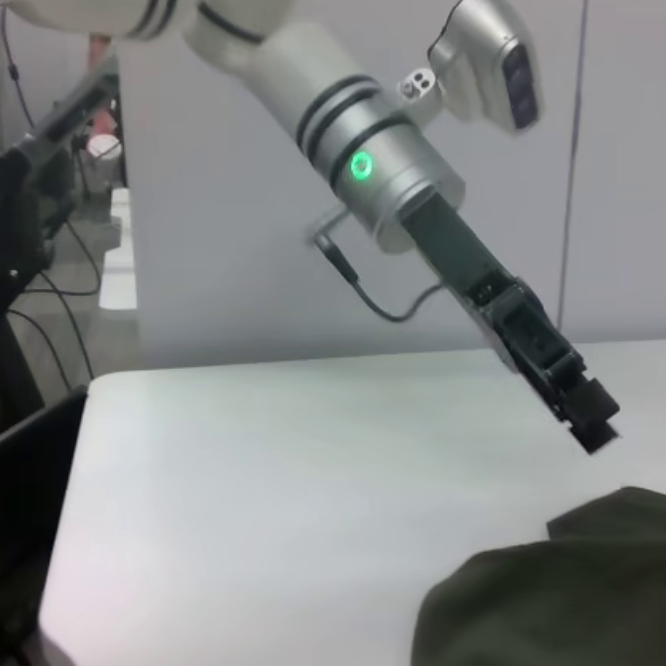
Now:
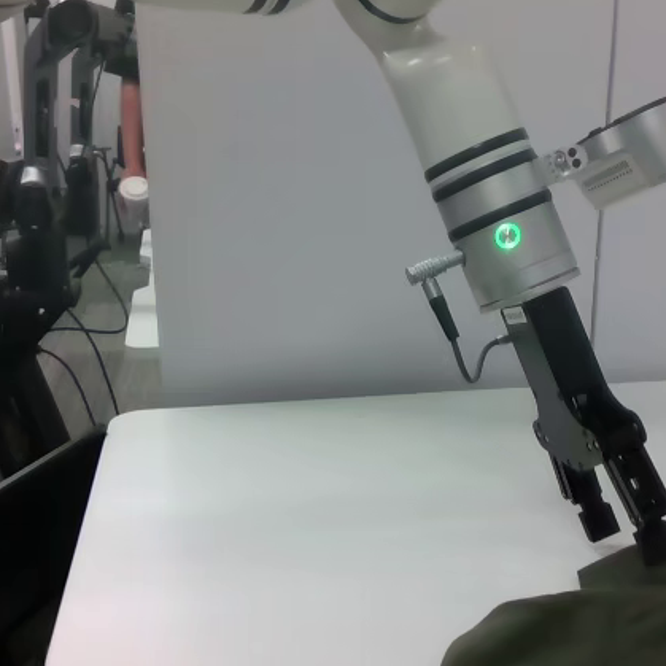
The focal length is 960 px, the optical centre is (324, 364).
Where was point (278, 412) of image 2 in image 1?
[257, 373]
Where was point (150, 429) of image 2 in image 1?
[131, 390]
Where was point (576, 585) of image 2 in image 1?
[544, 536]
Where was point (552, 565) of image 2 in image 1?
[524, 518]
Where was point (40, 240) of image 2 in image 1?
[11, 201]
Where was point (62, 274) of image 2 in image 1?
[35, 235]
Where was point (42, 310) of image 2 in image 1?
[14, 272]
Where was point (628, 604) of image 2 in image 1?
[596, 554]
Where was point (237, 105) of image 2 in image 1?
[215, 68]
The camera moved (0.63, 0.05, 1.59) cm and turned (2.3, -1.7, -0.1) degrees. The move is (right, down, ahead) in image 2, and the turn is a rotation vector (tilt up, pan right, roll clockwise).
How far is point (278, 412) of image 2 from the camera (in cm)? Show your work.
Match in image 1: (257, 373)
Lens distortion: small
Corrected for the turn = (257, 373) rotated by (-2.3, 1.7, 0.1) degrees = (285, 411)
Parallax in x = 285 - 278 = 7 px, too small to triangulate
Depth ≈ 82.8 cm
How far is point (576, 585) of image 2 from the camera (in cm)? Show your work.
Match in image 1: (544, 536)
Lens distortion: small
Corrected for the turn = (544, 536) rotated by (-2.3, 1.7, 0.1) degrees = (576, 578)
Parallax in y = 578 - 585 = -7 px, too small to triangulate
Depth ≈ 54.4 cm
